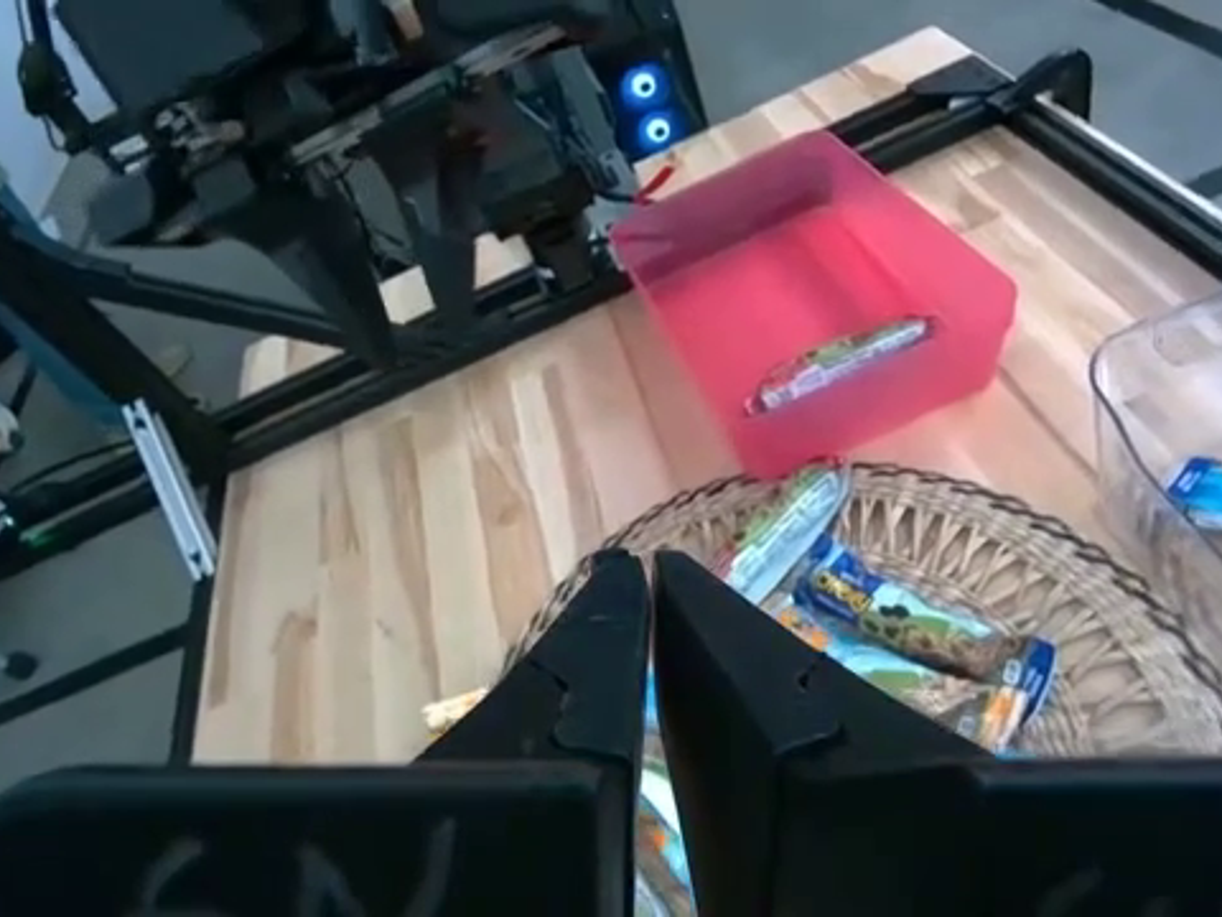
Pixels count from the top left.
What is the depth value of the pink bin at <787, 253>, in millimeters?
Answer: Its depth is about 656mm.
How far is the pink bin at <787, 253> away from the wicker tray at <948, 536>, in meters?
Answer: Looks like 0.290m.
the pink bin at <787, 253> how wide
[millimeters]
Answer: Something like 205mm.
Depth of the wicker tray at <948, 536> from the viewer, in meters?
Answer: 0.453m, roughly.
